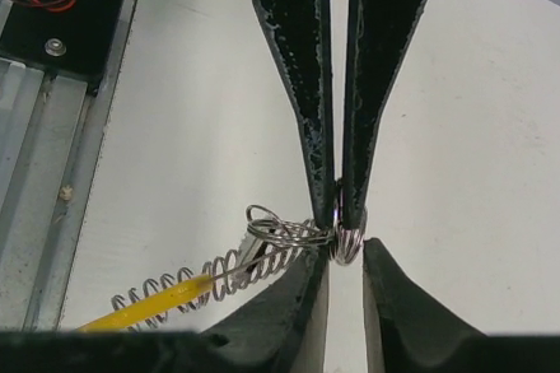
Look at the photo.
- Where is the yellow segment seen at (183, 293) left-right relative to the gripper fingers, and how far? (Unit: m) No need to be exact. Answer in JSON. Use signs: + is right.
- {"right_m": -0.05}
- What's the distance to the yellow segment seen at (183, 293) from the camera position? (Unit: m) No need to be exact. Answer in JSON.
- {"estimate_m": 0.15}
